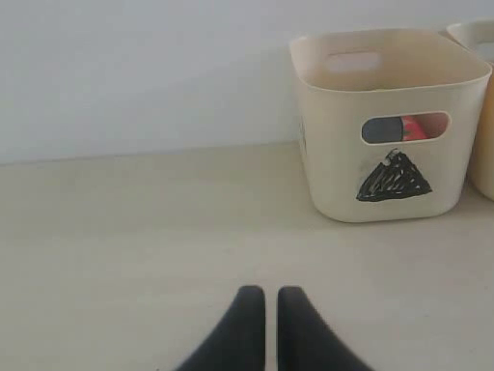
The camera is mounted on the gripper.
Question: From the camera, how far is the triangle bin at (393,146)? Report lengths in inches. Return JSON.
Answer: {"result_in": 16.4}

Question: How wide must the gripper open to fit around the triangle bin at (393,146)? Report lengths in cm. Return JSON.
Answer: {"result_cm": 15.8}

